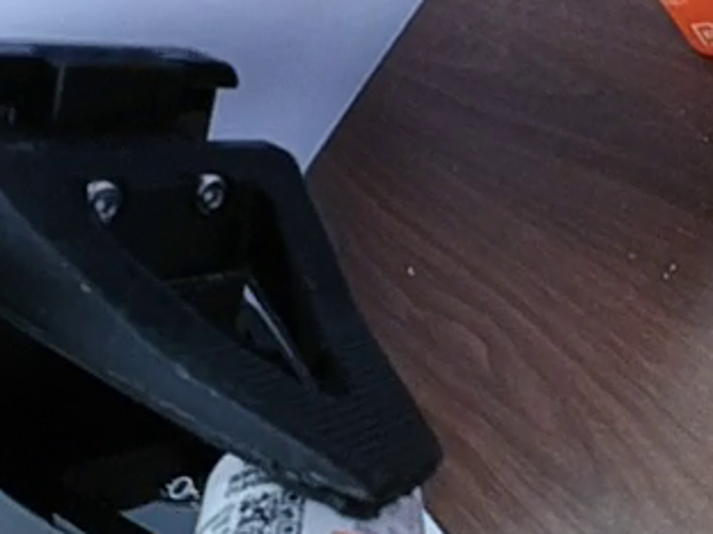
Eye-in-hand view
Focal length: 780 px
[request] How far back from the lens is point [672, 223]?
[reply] Estimated at 409 mm.
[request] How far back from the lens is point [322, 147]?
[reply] Estimated at 777 mm.
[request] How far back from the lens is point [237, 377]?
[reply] Estimated at 99 mm.
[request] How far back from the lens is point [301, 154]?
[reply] Estimated at 771 mm.
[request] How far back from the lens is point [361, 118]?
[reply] Estimated at 683 mm.
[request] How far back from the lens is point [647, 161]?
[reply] Estimated at 438 mm.
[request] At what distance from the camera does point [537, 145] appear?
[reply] 509 mm or so.
